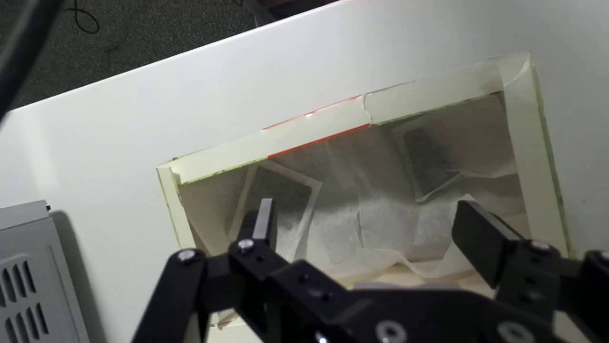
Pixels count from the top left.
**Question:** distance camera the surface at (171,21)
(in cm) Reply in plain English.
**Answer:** Measured from the camera, the surface at (171,21) is 135.1 centimetres away.

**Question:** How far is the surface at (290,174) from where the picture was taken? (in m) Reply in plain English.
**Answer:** Relative to the camera, the surface at (290,174) sits at a depth of 0.273 metres.

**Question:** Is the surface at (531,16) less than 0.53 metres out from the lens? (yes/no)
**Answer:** Yes

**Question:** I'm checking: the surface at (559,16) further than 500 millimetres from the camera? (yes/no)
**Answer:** No

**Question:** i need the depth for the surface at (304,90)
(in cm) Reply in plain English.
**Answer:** The surface at (304,90) appears at a camera distance of 34.3 centimetres.

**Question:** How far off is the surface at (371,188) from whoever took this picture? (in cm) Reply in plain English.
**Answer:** The distance between the lens and the surface at (371,188) is 25.5 centimetres.

